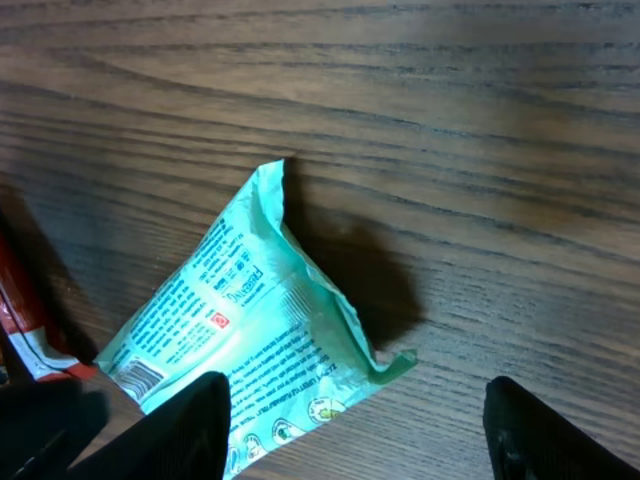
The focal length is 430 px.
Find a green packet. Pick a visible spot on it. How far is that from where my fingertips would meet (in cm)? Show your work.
Where the fingertips would meet: pixel (360, 397), depth ≈ 9.5 cm
Green packet: pixel (248, 318), depth ≈ 13.7 cm
Forward = object depth − fingertip depth = 13.7 − 9.5 = 4.2 cm
Right of the fingertips ≈ -3.5 cm
Down from the fingertips ≈ -1.0 cm
Straight-line distance = √(forward² + right² + down²) = √(4.2² + (-3.5)² + (-1.0)²) = 5.6 cm
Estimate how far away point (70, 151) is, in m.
0.160
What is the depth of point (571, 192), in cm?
11.5
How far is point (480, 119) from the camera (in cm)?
11.5
